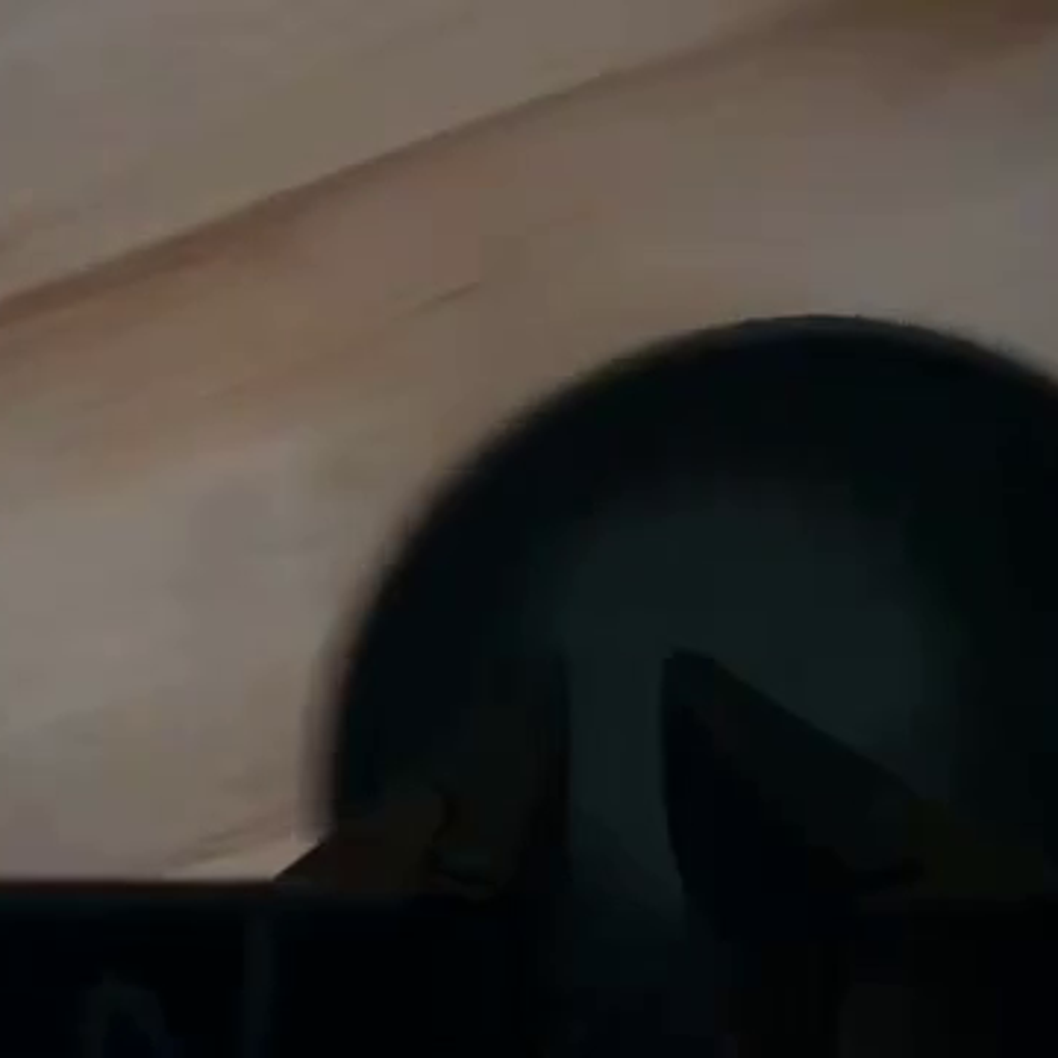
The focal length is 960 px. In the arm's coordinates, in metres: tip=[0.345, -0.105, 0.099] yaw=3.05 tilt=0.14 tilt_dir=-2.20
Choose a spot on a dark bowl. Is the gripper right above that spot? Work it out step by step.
Dark bowl: pixel (821, 589)
Spot straight below the gripper: (548, 521)
Gap right in the picture ≈ 0.060 m
Gap up in the picture ≈ -0.016 m
Picture right, in the arm's axes = (cos(yaw), sin(yaw)) = (cos(3.05), sin(3.05)) = (-0.996, 0.091)
Picture up, in the arm's axes = (-sin(yaw), cos(yaw)) = (-0.091, -0.996)
Move = gap right × picture right + gap up × picture up = 0.060 × (-0.996, 0.091) + (-0.016) × (-0.091, -0.996) = (-0.058, 0.021) m
New position = tip + move = (0.345, -0.105) + (-0.058, 0.021) = (0.287, -0.084) m
Length of the move = √((-0.058)² + 0.021²) = 0.062 m
Lined up (within 0.02 m)? 0.062 ≥ 0.02, so no
